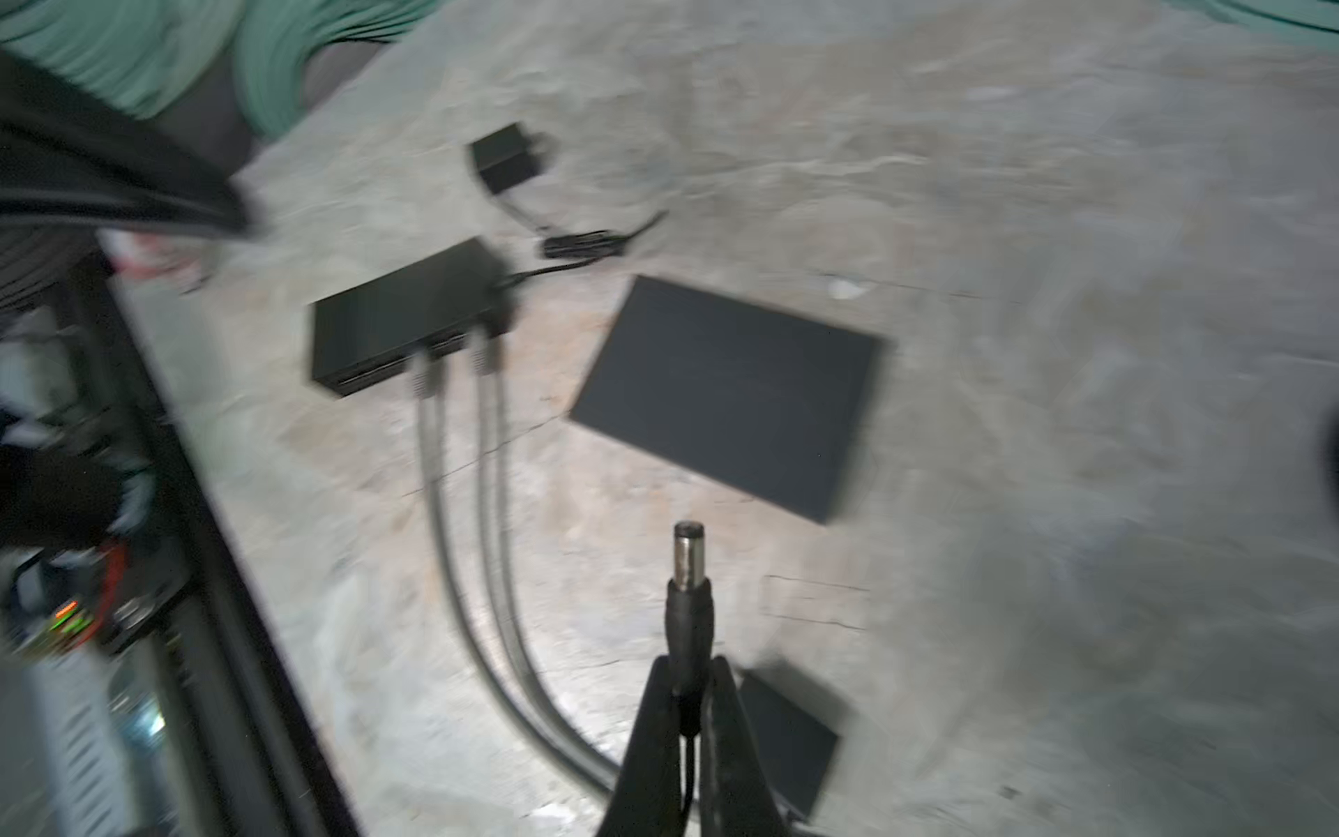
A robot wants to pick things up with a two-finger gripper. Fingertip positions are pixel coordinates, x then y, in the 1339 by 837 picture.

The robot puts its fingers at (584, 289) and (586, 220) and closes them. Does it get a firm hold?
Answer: Yes

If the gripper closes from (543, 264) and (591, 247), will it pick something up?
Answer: No

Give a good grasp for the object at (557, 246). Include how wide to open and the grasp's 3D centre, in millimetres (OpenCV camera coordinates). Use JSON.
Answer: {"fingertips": [[581, 225], [582, 285]], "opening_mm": 53, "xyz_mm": [-80, -109, 352]}

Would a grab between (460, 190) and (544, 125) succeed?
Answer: Yes

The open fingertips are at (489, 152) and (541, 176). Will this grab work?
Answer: Yes

